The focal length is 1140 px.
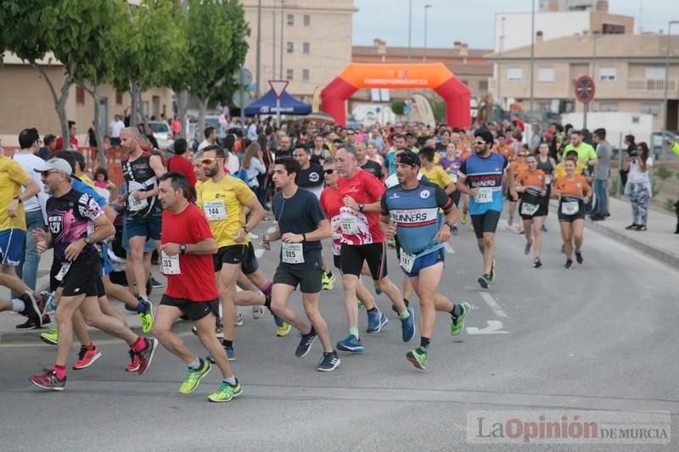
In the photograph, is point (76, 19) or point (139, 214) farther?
point (76, 19)

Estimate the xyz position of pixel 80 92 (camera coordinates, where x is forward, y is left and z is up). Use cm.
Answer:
(4478, 1022, 525)

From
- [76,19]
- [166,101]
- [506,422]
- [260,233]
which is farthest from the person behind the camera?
[166,101]

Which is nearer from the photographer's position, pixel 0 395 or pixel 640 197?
pixel 0 395

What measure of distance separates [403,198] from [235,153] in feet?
38.8

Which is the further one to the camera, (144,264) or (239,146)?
(239,146)

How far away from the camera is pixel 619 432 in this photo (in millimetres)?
7371

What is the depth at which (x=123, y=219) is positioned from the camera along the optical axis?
1252 centimetres

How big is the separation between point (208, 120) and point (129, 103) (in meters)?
4.22

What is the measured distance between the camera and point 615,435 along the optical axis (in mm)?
7289

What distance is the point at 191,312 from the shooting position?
839cm

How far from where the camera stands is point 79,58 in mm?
16656

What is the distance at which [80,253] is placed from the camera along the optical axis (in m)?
8.91

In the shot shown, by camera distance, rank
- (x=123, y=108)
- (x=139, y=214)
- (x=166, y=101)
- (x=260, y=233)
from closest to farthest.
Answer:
1. (x=139, y=214)
2. (x=260, y=233)
3. (x=123, y=108)
4. (x=166, y=101)

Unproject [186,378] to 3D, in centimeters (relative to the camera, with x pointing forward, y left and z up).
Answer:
(875, 118, -118)

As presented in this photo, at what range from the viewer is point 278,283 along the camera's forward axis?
9711 mm

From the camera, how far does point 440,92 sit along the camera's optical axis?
4412cm

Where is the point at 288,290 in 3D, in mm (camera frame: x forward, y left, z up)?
(9648, 436, -548)

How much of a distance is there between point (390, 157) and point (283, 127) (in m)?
16.6

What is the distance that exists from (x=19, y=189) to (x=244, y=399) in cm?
394

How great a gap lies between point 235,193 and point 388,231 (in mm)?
1387

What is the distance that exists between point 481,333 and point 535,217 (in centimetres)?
604

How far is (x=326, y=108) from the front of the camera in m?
44.5
